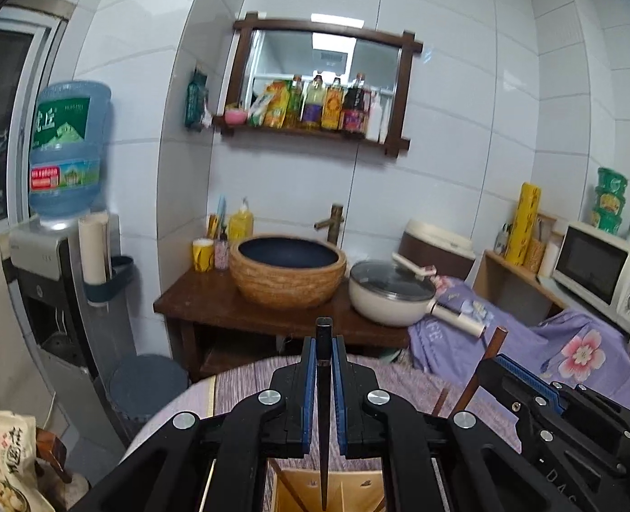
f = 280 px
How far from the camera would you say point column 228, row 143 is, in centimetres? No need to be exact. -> I'd estimate 105 centimetres.
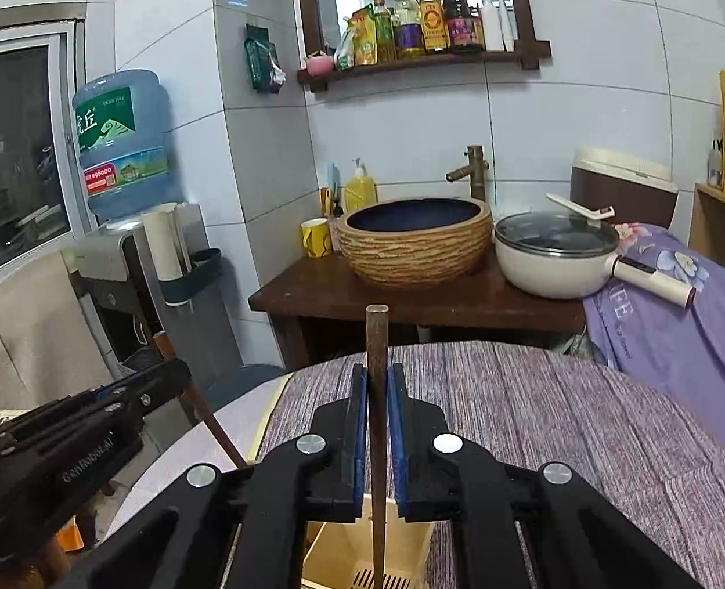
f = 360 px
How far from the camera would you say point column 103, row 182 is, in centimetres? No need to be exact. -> I'd estimate 69 centimetres.
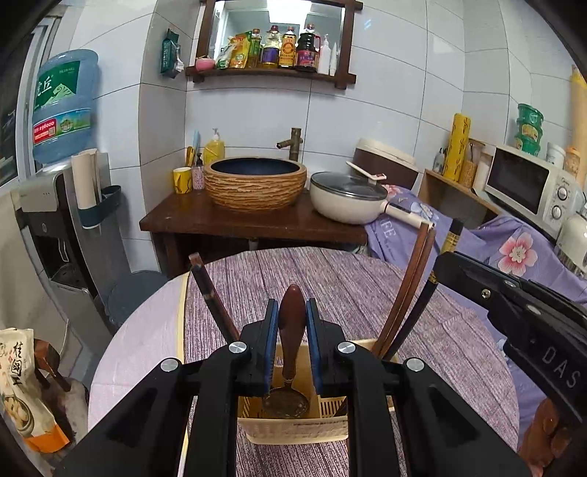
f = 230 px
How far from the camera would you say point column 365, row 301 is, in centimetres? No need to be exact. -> I'd estimate 45 centimetres.
